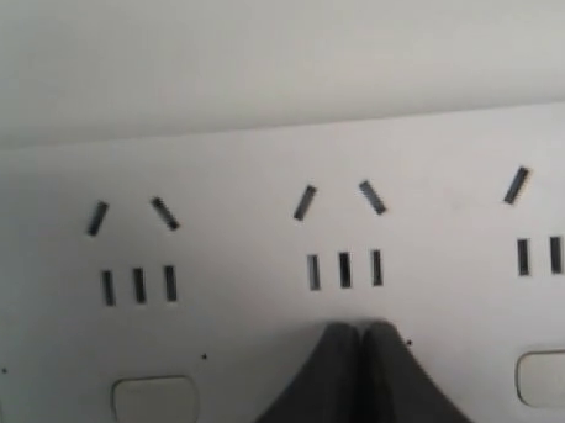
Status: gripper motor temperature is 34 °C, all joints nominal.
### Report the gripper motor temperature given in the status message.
34 °C

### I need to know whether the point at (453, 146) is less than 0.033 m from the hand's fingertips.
no

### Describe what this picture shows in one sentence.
A close, slightly blurry view of a white panel with rows of dark slots like power sockets, with pale rounded rectangles below and a dark blurred shape at the bottom edge.

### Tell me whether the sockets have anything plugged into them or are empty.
The visible ones are empty.

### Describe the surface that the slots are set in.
They are set in a flat, white or light grey panel.

